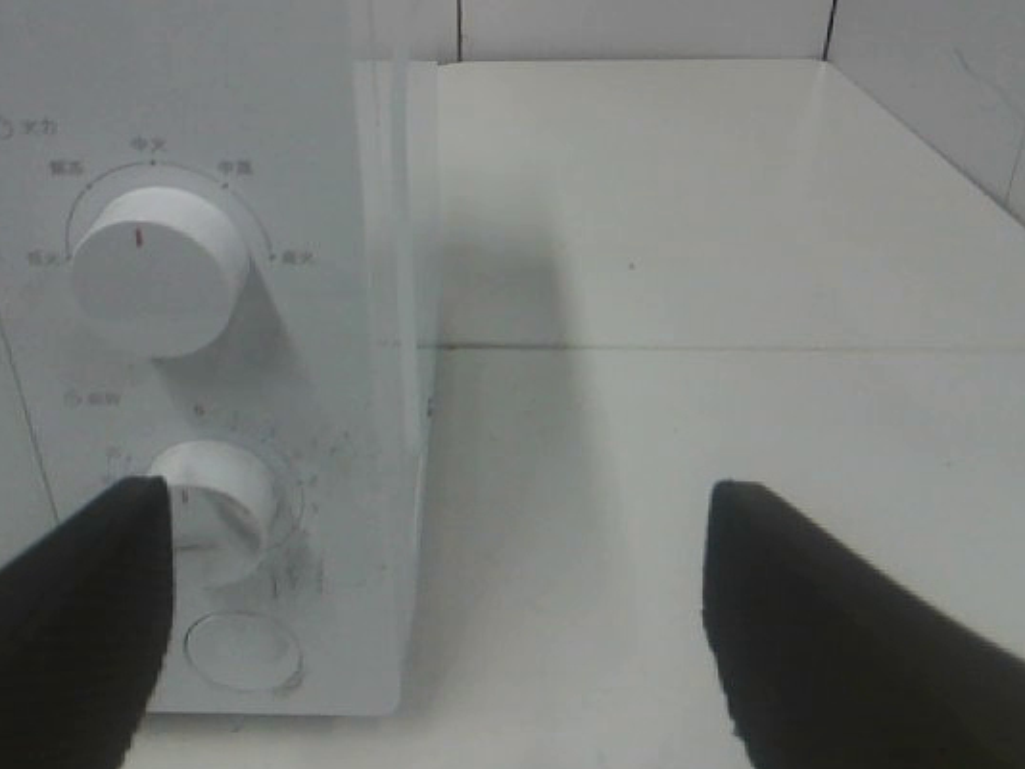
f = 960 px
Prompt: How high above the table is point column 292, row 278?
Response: Its height is 17.7 cm.

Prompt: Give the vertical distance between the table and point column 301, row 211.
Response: It's 19.4 cm up.

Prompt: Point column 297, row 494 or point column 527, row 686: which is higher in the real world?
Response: Point column 297, row 494 is higher.

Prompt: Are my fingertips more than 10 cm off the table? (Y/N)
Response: Y

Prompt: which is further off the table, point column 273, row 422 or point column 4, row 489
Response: Point column 273, row 422 is higher.

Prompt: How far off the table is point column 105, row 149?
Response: Its height is 20.9 cm.

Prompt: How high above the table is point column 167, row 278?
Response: Its height is 18.5 cm.

